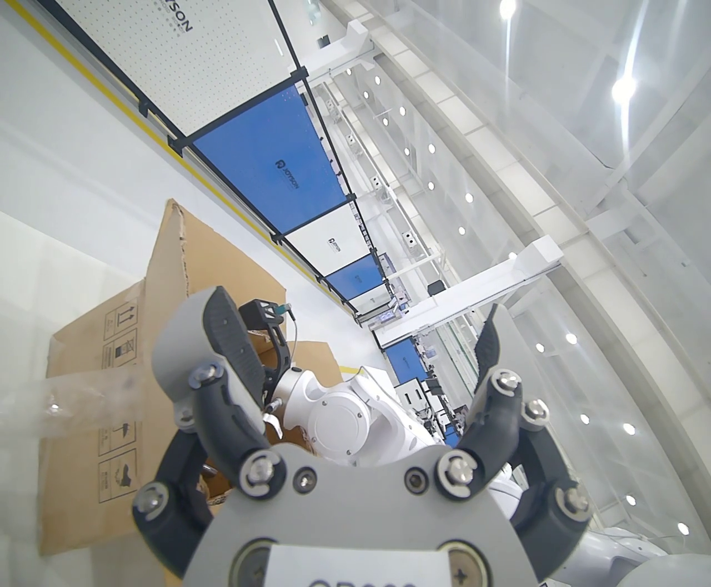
Please tell me the depth of pixel (444, 314) as seen from the camera. (in metres) Roughly is fine. Number only.
7.4
Guess how far pixel (243, 196) is from the lens. (in metres) Roughly is fine. Number only.
2.6
Could you estimate how far pixel (264, 326) is from the camera in metres? Roughly is fine. Number only.
0.3
Distance of pixel (477, 180) from the lens in metres? Roughly is fine. Number only.
8.1
What is the distance between the camera and pixel (108, 273) in metres? Roughly is fine. Number only.
0.4
